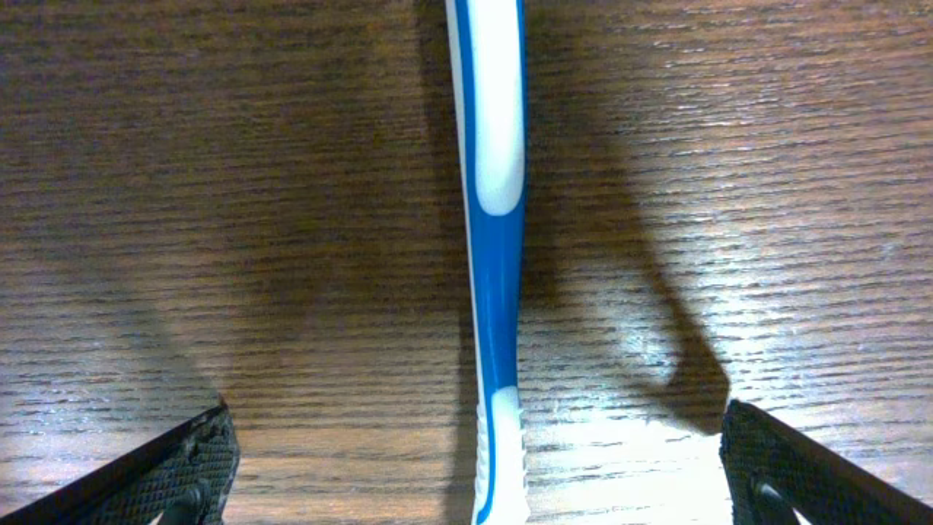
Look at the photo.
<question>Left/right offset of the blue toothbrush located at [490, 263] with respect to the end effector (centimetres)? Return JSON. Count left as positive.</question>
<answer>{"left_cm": -0.5}</answer>
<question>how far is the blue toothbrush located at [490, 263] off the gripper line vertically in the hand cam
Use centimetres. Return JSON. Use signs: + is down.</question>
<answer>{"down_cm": -3.9}</answer>
